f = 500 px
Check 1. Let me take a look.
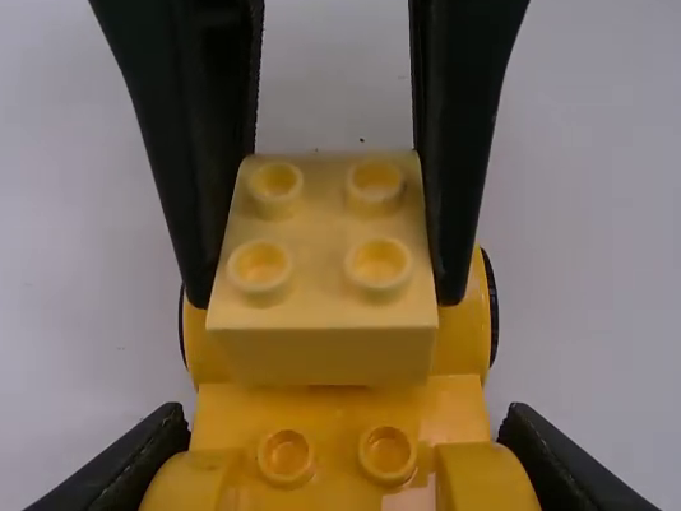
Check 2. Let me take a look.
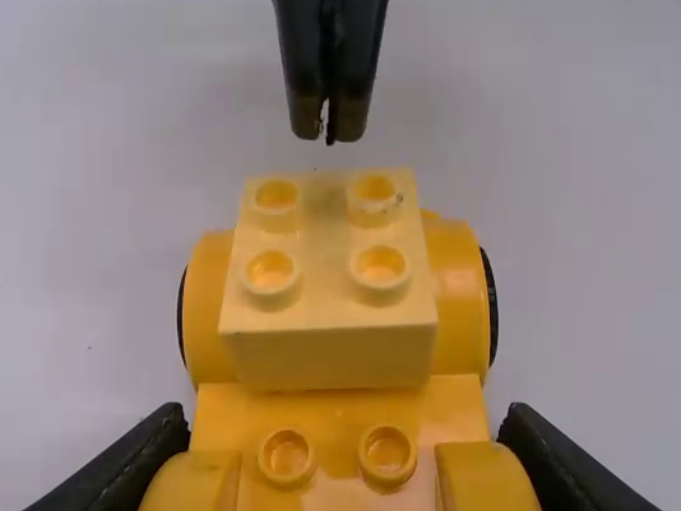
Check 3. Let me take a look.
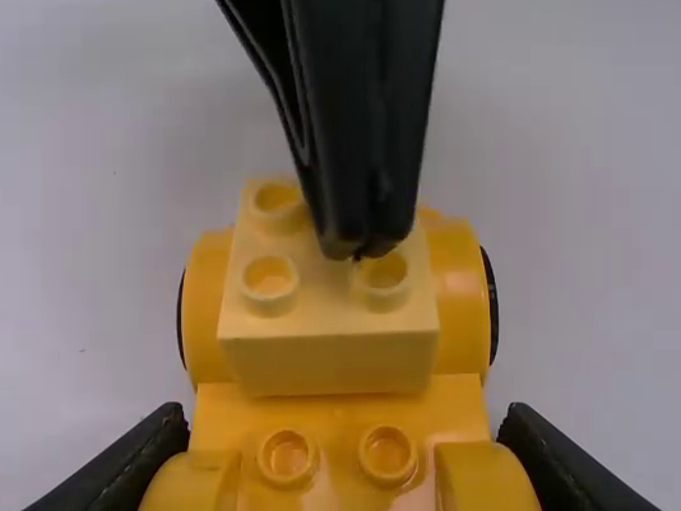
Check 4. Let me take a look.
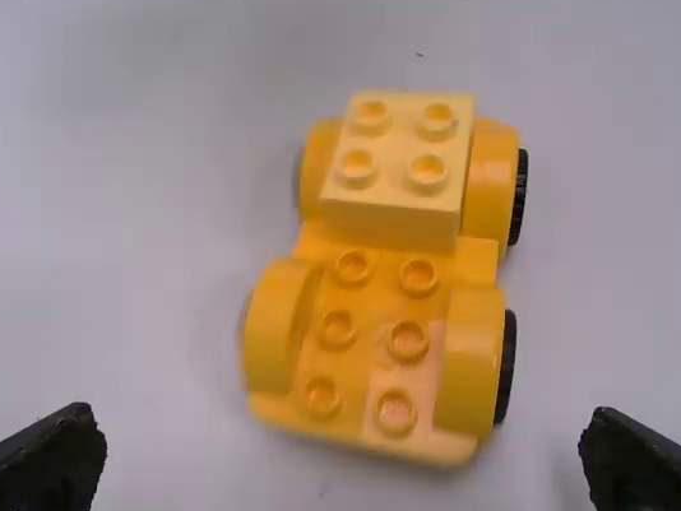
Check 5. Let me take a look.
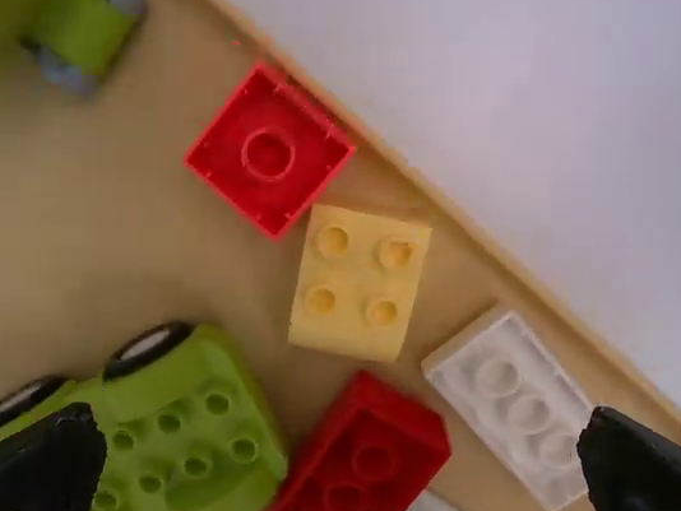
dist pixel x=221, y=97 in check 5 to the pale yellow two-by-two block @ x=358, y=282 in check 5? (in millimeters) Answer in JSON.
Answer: {"answer_mm": 66}
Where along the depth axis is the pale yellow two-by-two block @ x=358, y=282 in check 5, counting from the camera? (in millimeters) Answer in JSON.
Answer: {"answer_mm": 132}
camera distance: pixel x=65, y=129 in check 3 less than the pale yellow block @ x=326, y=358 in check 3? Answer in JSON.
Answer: {"answer": false}
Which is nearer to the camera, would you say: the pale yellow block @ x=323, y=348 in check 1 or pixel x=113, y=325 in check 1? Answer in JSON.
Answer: {"answer": "pale yellow block @ x=323, y=348 in check 1"}
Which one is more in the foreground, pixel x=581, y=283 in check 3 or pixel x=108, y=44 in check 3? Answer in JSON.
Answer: {"answer": "pixel x=581, y=283 in check 3"}
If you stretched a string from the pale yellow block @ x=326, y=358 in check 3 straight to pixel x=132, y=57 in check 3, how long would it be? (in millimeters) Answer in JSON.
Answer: {"answer_mm": 169}
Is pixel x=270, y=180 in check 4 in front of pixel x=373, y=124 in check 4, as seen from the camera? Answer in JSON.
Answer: {"answer": false}
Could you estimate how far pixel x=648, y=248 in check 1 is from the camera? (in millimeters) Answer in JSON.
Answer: {"answer_mm": 130}
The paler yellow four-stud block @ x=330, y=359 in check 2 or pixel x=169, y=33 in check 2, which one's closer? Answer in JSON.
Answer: {"answer": "paler yellow four-stud block @ x=330, y=359 in check 2"}
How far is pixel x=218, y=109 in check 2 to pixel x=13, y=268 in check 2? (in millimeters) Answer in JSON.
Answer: {"answer_mm": 82}
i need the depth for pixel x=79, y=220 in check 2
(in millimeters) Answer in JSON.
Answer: {"answer_mm": 144}
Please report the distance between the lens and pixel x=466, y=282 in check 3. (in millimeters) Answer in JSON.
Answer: {"answer_mm": 89}
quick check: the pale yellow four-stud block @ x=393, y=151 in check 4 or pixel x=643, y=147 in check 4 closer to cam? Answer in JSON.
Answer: {"answer": "pale yellow four-stud block @ x=393, y=151 in check 4"}
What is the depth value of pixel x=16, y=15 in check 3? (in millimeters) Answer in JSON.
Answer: {"answer_mm": 218}
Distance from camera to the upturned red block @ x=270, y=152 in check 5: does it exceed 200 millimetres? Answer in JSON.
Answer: {"answer": false}
